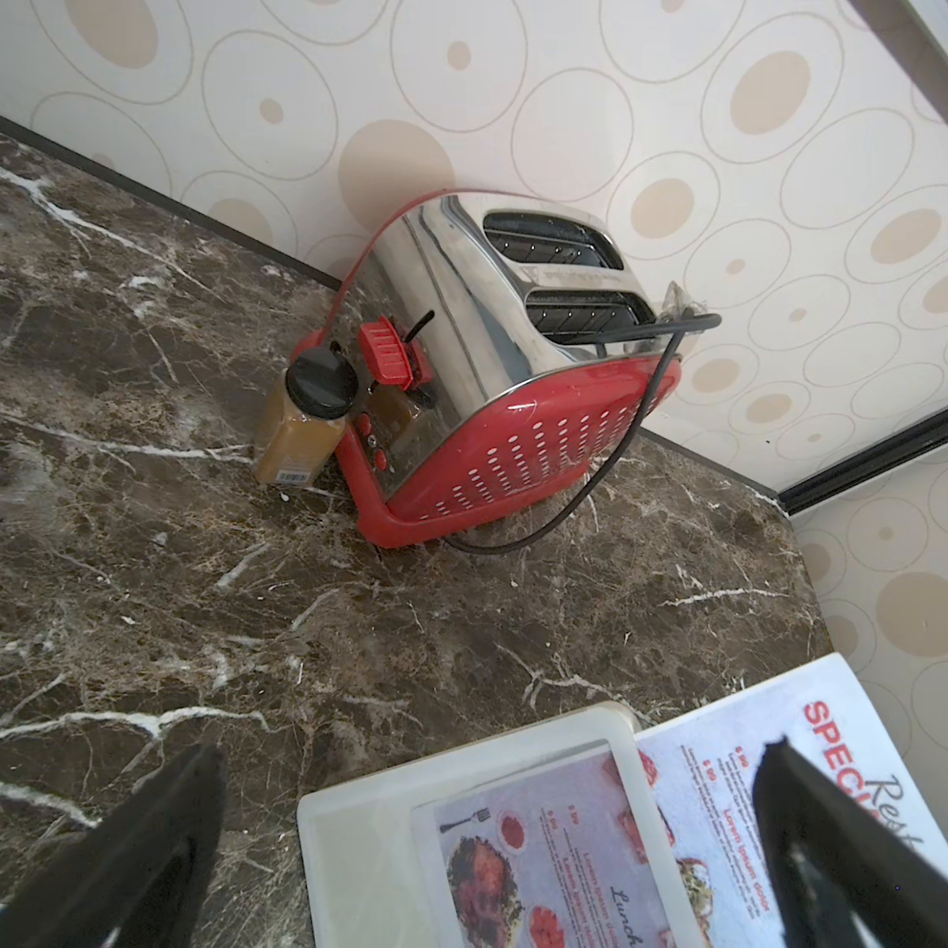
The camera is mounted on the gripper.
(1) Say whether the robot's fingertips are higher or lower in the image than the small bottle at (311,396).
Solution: lower
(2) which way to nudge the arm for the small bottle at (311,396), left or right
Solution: left
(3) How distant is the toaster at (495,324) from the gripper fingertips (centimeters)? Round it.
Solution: about 26 cm
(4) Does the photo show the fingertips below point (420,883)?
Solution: no
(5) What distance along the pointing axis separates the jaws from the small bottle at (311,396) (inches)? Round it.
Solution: about 10 in
